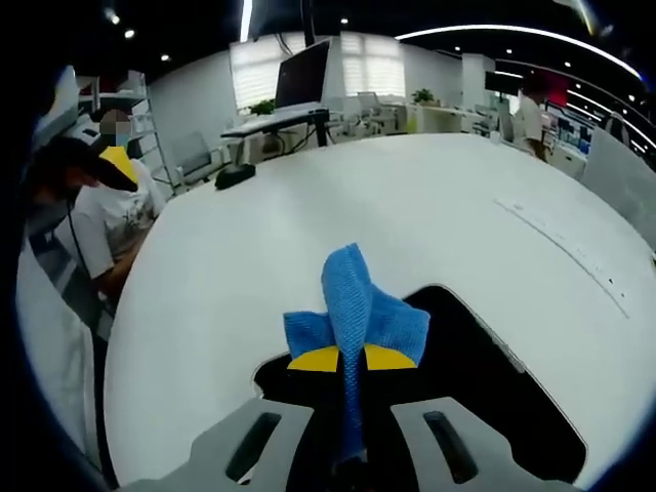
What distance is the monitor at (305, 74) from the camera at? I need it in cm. 51 cm
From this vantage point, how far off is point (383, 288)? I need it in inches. 7 in
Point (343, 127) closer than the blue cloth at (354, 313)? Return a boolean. false
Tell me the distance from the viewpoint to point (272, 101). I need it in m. 2.09 m
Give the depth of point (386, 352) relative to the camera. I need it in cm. 9 cm
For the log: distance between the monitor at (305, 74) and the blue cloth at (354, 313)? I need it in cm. 73 cm
